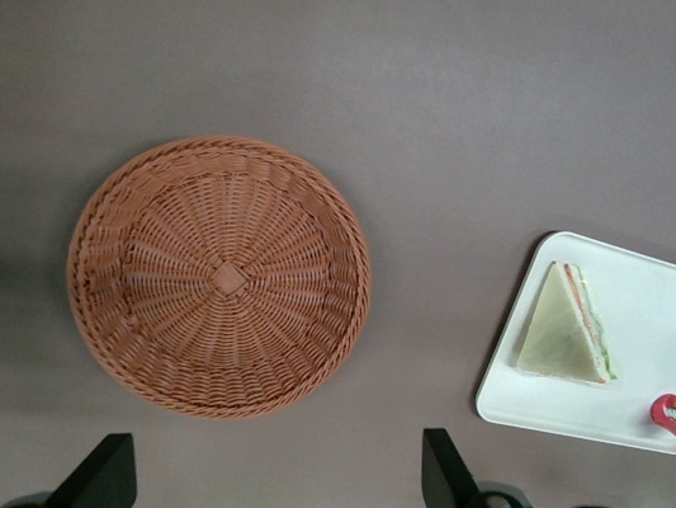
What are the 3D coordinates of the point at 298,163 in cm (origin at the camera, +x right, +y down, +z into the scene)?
(-3.7, -8.5, 46.9)

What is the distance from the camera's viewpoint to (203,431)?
1.927 feet

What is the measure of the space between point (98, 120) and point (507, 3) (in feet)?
1.41

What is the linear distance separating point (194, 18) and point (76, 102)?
138 mm

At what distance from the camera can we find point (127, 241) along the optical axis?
49.8 cm

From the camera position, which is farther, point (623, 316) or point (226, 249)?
point (623, 316)

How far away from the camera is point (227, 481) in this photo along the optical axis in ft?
2.00

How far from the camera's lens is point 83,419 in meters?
0.56

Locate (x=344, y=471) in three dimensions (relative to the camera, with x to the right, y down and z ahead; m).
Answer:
(0.008, 0.286, 0.635)

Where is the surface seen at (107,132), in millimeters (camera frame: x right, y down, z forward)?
(-225, -118, 486)

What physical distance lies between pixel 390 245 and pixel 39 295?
0.38m

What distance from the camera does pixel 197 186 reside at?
497mm

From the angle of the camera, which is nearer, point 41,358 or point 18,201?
point 18,201

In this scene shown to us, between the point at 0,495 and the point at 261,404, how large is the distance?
336 millimetres

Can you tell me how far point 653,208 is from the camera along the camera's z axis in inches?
23.88

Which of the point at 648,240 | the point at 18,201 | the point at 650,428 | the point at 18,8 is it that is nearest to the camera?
the point at 18,8

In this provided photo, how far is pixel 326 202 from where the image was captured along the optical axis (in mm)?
489

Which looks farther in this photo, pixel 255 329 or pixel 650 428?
pixel 650 428

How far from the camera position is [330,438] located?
2.029 feet

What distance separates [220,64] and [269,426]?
41.4 centimetres

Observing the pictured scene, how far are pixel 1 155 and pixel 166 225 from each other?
16.4 centimetres

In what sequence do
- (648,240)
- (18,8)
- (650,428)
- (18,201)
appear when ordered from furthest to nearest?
(650,428) → (648,240) → (18,201) → (18,8)

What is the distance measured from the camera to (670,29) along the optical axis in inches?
21.69
